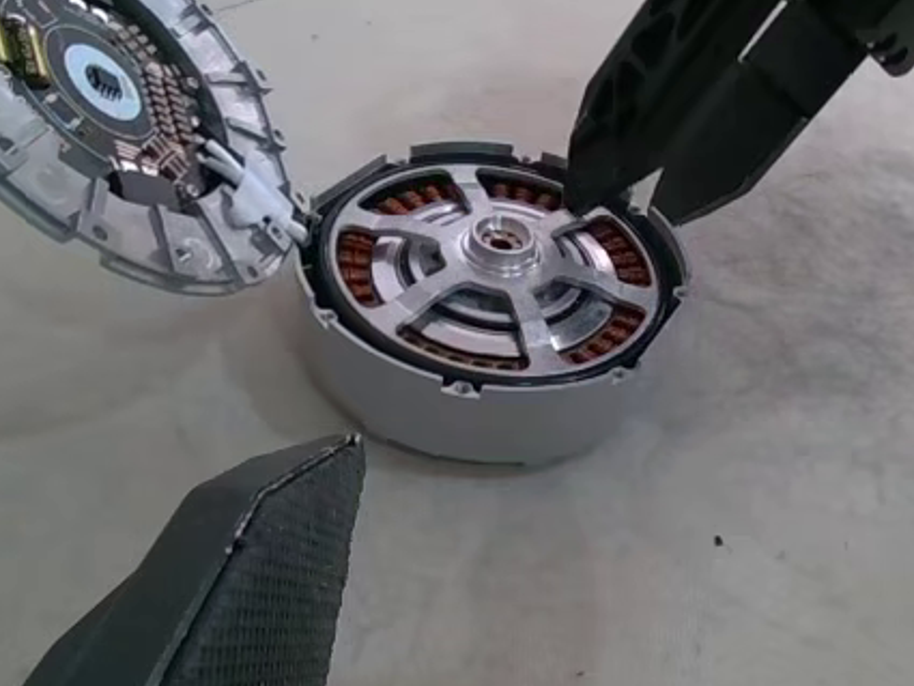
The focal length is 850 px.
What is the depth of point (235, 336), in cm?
22.3
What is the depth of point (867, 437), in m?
0.246
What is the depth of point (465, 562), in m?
0.193
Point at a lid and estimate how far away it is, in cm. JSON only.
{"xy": [52, 52], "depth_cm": 14.1}
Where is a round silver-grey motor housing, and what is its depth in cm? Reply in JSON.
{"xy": [487, 323], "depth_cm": 20.6}
